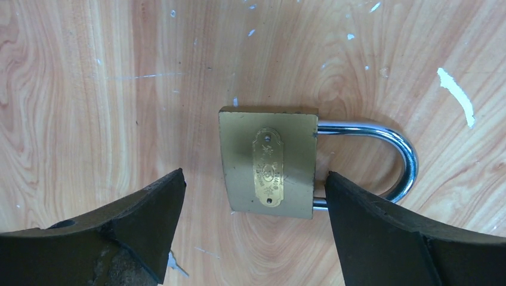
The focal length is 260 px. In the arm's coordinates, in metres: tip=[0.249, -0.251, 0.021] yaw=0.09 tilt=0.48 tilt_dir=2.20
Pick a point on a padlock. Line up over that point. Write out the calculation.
Padlock: pixel (268, 134)
Spot straight below the gripper: (255, 175)
Offset right in the picture ≈ 0.008 m
Offset up in the picture ≈ 0.030 m
Picture right, in the arm's axes = (cos(yaw), sin(yaw)) = (cos(0.09), sin(0.09)) = (0.996, 0.090)
Picture up, in the arm's axes = (-sin(yaw), cos(yaw)) = (-0.090, 0.996)
Move = offset right · picture right + offset up · picture up = 0.008 · (0.996, 0.090) + 0.030 · (-0.090, 0.996) = (0.005, 0.031) m
Goal = tip + move = (0.249, -0.251) + (0.005, 0.031) = (0.254, -0.220) m
Distance to move = √(0.005² + 0.031²) = 0.031 m
Lined up before moving (within 0.02 m)? 0.031 ≥ 0.02, so no
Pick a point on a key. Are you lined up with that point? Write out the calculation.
Key: pixel (176, 267)
Spot straight below the gripper: (255, 175)
Offset right in the picture ≈ -0.074 m
Offset up in the picture ≈ -0.121 m
Picture right, in the arm's axes = (cos(yaw), sin(yaw)) = (cos(0.09), sin(0.09)) = (0.996, 0.090)
Picture up, in the arm's axes = (-sin(yaw), cos(yaw)) = (-0.090, 0.996)
Move = offset right · picture right + offset up · picture up = -0.074 · (0.996, 0.090) + (-0.121) · (-0.090, 0.996) = (-0.063, -0.127) m
Goal = tip + move = (0.249, -0.251) + (-0.063, -0.127) = (0.186, -0.378) m
Distance to move = √((-0.063)² + (-0.127)²) = 0.142 m
Lined up (within 0.02 m)? 0.142 ≥ 0.02, so no
